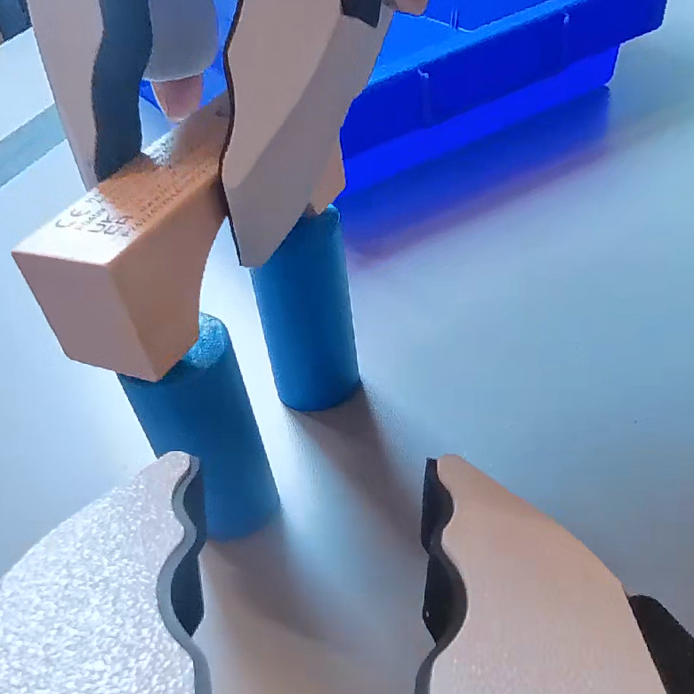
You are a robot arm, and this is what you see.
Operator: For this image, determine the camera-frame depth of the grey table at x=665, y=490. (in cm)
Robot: 20.2 cm.
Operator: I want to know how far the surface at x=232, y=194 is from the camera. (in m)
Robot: 0.167 m.
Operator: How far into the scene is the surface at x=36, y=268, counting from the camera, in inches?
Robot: 6.2 in.
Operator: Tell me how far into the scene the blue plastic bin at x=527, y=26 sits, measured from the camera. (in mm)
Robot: 351 mm.
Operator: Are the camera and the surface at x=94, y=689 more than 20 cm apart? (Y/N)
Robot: N.
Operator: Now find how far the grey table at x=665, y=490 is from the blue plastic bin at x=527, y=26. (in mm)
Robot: 228 mm.
